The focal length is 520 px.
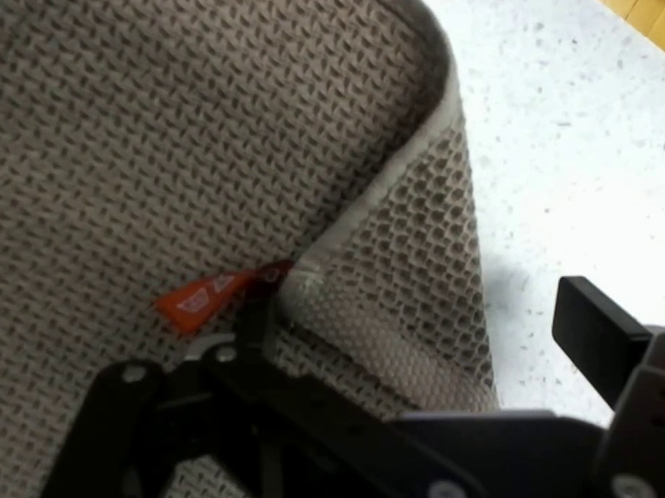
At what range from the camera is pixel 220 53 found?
0.144 meters

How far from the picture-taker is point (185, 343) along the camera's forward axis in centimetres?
15.8

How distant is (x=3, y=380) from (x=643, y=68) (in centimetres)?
22.0

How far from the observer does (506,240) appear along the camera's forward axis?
17.3 cm

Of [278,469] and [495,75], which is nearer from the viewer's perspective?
[278,469]

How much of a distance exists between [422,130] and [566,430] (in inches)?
3.15

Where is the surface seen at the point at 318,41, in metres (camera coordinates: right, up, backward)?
(-0.004, 0.060, -0.149)

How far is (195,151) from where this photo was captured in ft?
0.488

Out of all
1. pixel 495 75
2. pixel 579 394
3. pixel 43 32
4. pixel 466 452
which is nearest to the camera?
pixel 466 452

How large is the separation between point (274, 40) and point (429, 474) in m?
0.120

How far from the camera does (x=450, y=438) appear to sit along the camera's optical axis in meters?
0.089

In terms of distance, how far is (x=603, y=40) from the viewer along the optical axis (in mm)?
167

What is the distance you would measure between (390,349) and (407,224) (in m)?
0.040

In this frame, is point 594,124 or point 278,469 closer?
point 278,469

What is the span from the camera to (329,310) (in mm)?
157

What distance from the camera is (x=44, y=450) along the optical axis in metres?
0.156

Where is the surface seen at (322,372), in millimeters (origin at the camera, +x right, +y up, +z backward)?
(-3, -40, -167)

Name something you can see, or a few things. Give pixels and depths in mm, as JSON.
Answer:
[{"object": "small red-orange scrap", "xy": [194, 304], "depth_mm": 152}]
